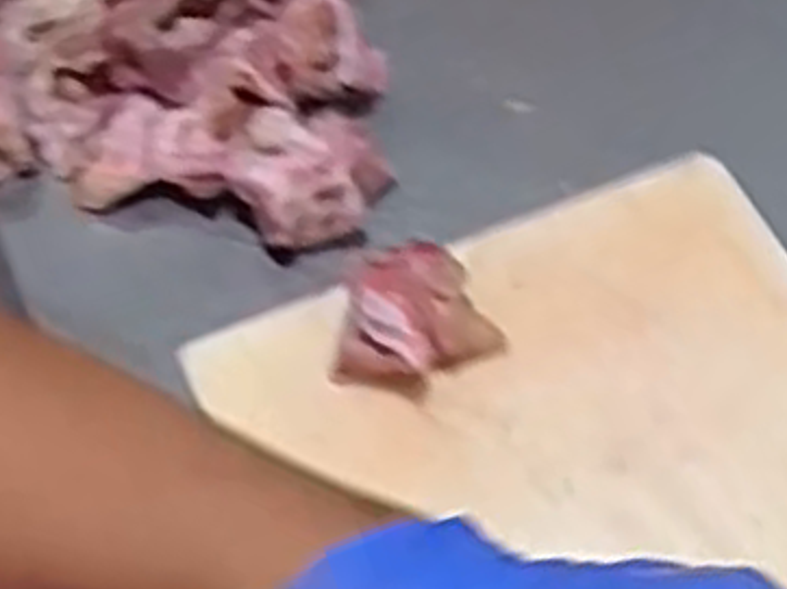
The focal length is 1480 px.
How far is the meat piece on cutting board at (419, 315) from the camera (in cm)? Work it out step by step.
Edges: (337, 342), (505, 341)
True span ~ 7.8 cm
Span in the image = sqrt((505 - 337)**2 + (342 - 341)**2) = 168 px
Distance = focal length * true span / span in the image = 1480 * 7.8 / 168 = 68.7 cm
